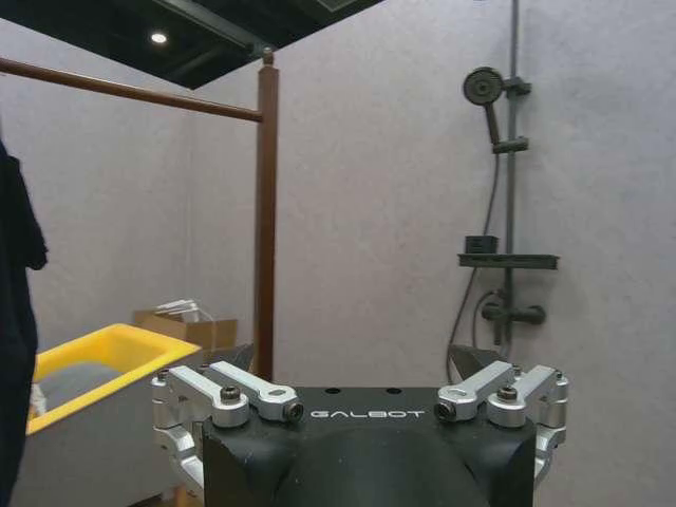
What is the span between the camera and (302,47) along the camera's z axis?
1962mm

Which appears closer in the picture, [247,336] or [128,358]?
[128,358]

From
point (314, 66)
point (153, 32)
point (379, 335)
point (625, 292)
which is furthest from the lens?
point (153, 32)

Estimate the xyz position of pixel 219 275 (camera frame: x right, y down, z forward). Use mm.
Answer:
(-654, 113, 2373)

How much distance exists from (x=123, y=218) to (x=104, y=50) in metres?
3.537

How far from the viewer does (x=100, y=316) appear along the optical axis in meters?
2.229

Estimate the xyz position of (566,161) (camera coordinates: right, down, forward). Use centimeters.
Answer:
(69.6, -28.2, 122.0)

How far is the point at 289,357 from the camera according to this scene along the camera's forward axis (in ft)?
6.425

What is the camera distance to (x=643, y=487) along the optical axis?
1.072m

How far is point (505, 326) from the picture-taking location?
1256 mm

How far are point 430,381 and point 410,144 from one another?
2.910 ft

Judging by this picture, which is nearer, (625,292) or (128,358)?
(625,292)

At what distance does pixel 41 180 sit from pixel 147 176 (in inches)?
20.87

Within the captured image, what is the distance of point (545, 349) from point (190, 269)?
2044mm

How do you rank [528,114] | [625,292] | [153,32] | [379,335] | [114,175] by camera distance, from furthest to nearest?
1. [153,32]
2. [114,175]
3. [379,335]
4. [528,114]
5. [625,292]

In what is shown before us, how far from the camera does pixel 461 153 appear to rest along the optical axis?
4.724 feet

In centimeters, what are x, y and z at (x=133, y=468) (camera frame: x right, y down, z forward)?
(-71.7, 76.8, 147.0)

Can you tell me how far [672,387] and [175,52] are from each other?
18.952 feet

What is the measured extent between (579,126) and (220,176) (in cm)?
183.0

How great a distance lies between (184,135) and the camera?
2.589 metres

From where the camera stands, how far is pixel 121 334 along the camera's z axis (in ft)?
6.293

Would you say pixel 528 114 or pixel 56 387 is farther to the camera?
pixel 56 387

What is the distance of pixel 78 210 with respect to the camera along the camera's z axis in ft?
7.062
